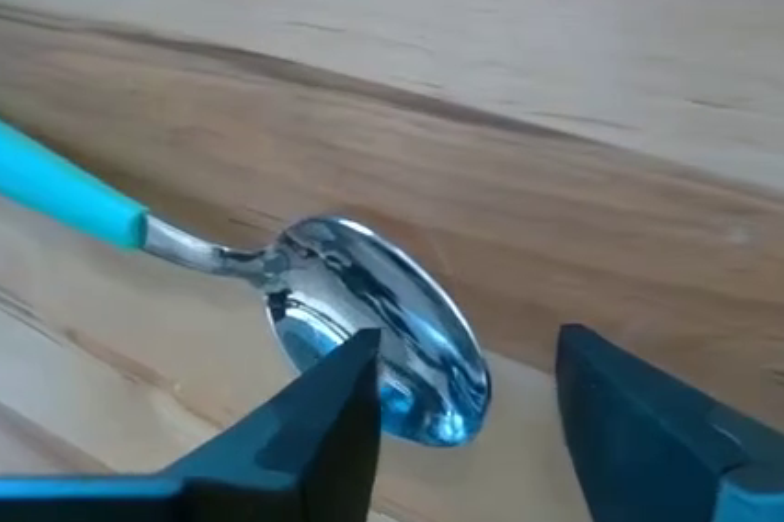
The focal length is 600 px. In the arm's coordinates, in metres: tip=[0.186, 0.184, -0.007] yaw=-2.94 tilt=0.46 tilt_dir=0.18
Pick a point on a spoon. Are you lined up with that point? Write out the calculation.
Spoon: at (343, 285)
Where the gripper would land: (485, 345)
Gap right in the picture ≈ -0.028 m
Gap up in the picture ≈ 0.009 m
Picture right, in the arm's axes = (cos(yaw), sin(yaw)) = (cos(-2.94), sin(-2.94)) = (-0.980, -0.200)
Picture up, in the arm's axes = (-sin(yaw), cos(yaw)) = (0.200, -0.980)
Move = gap right * picture right + gap up * picture up = -0.028 * (-0.980, -0.200) + 0.009 * (0.200, -0.980) = (0.029, -0.003) m
New position = tip + move = (0.186, 0.184) + (0.029, -0.003) = (0.215, 0.181) m
Distance to move = sqrt(0.029^2 + (-0.003)^2) = 0.029 m
Lined up (within 0.02 m)? 0.029 >= 0.02, so no
